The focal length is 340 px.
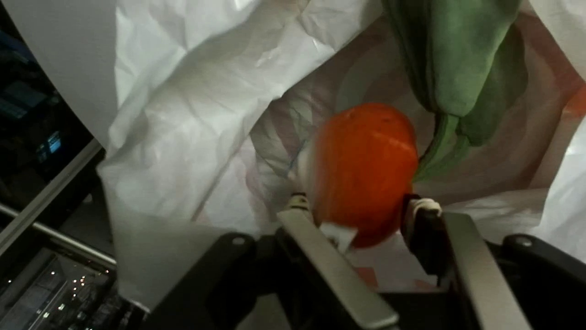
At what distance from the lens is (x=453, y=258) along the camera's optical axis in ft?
0.353

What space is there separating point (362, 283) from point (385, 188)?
0.080m

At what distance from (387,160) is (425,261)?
4.8 cm

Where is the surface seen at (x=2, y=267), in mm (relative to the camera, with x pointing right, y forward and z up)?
(-1174, 1351, -405)

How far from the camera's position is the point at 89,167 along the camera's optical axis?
159.2 cm

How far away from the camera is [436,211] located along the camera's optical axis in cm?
14.7

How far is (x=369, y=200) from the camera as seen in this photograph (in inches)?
6.36

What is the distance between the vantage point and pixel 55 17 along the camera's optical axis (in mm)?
325

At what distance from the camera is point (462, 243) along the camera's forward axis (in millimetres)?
114

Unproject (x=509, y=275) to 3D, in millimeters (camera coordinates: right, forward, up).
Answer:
(70, 110, -36)

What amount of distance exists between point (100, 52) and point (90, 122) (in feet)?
0.464

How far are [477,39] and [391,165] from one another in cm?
7.3

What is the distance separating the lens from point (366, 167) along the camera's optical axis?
0.527 ft

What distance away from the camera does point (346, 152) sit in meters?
0.164

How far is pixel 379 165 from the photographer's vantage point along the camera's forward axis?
0.160 meters

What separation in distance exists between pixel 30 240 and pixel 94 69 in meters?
1.454

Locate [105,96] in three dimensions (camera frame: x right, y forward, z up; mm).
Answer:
(-221, 393, 83)

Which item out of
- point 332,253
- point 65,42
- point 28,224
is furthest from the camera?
point 28,224

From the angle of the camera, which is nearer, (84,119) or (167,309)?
(167,309)

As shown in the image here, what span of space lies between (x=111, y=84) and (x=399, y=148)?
13.45 inches

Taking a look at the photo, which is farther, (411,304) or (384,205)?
(384,205)

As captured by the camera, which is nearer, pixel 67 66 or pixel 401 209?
pixel 401 209

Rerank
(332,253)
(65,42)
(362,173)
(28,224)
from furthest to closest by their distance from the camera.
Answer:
(28,224) → (65,42) → (362,173) → (332,253)
